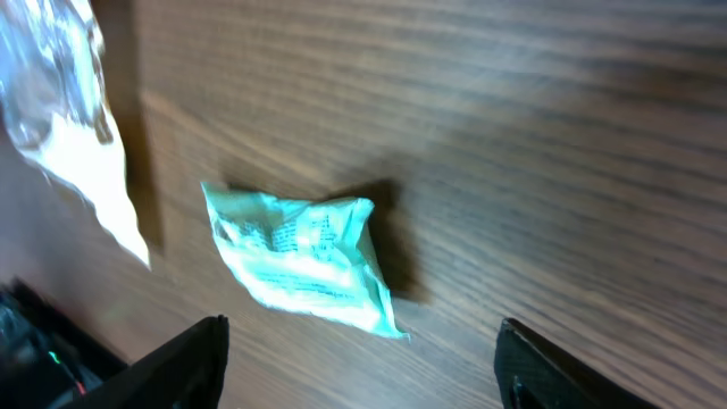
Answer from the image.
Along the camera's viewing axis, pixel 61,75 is 233 millimeters out.
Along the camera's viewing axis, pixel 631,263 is 144 millimeters out.
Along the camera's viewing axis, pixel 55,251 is 412 millimeters out.
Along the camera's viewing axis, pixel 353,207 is 175 millimeters out.
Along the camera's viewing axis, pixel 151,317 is 362 millimeters out.
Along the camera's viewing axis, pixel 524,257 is 163 millimeters out.
